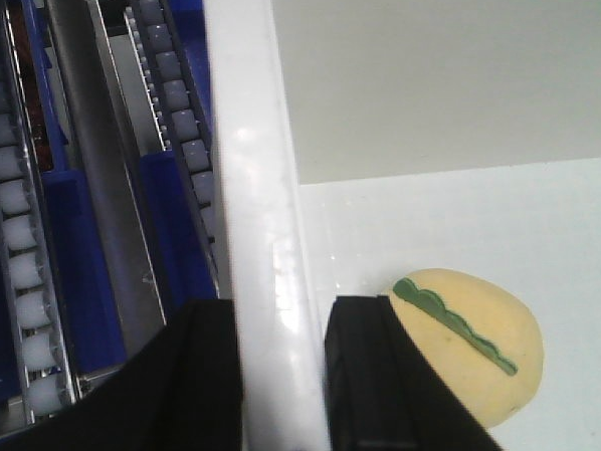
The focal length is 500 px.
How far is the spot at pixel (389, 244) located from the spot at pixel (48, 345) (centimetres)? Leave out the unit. 27.7
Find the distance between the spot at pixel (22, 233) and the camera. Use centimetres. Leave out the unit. 42.7
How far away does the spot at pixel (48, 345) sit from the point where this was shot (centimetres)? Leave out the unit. 39.8
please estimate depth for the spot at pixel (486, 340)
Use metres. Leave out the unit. 0.261
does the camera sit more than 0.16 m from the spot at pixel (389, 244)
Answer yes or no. yes
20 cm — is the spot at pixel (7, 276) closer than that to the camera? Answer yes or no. no
